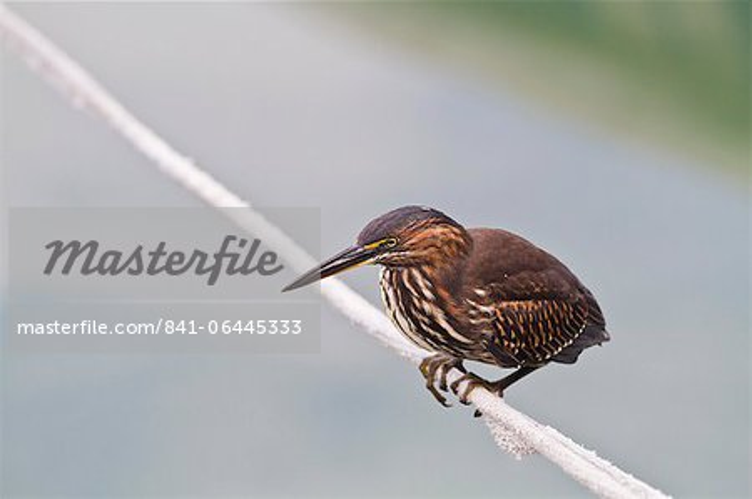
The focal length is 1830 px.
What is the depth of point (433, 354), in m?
1.420
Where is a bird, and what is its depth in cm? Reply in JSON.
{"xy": [473, 299], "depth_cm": 138.3}
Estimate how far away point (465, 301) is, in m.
1.380
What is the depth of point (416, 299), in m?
1.371
